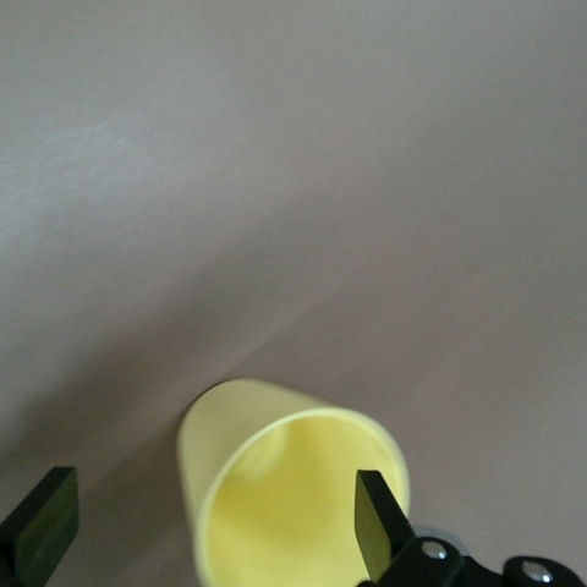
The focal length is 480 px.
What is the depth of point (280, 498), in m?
0.217
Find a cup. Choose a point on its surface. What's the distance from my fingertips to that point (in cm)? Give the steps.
Where the fingertips would meet: pixel (218, 477), depth ~ 16.4 cm
Cup: pixel (273, 455), depth ~ 23.1 cm
Forward = object depth - fingertip depth = 23.1 - 16.4 = 6.7 cm
Right of the fingertips ~ 2.2 cm
Down from the fingertips ~ 1.4 cm
Distance = sqrt(forward**2 + right**2 + down**2) = sqrt(6.7**2 + 2.2**2 + 1.4**2) = 7.2 cm
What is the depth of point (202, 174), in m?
0.213
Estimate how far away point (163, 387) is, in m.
0.219
